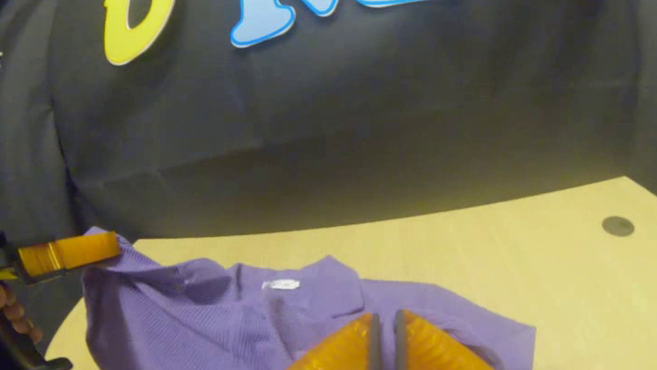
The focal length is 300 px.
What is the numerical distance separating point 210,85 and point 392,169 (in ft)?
1.03

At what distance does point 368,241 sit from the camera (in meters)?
0.40

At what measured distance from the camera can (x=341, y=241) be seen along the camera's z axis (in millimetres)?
413

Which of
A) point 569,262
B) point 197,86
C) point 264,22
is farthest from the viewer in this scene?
point 197,86

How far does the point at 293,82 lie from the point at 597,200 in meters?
0.49

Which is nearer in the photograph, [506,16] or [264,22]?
[506,16]

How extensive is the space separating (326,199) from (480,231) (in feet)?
0.74

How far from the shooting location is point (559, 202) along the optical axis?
1.100ft

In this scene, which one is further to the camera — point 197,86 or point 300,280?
point 197,86

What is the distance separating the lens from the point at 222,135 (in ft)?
1.42

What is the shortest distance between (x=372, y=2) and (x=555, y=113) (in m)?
0.31

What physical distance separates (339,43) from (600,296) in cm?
45.6

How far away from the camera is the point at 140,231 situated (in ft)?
1.95

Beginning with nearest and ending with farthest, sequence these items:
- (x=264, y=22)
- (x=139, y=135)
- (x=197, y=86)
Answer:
(x=264, y=22), (x=197, y=86), (x=139, y=135)

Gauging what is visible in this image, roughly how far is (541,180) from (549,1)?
320mm

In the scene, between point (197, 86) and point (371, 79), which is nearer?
point (371, 79)

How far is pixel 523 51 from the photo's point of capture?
28.9 centimetres

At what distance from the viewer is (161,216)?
544 mm

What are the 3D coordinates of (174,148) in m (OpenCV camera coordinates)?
(-0.279, -0.071, 0.467)

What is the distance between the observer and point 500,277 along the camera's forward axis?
26.1 centimetres

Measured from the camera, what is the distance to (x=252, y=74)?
0.38m

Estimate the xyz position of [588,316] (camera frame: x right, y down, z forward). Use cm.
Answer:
(23.5, 14.8, 16.6)

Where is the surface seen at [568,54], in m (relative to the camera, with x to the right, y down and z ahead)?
(0.328, -0.218, 0.270)
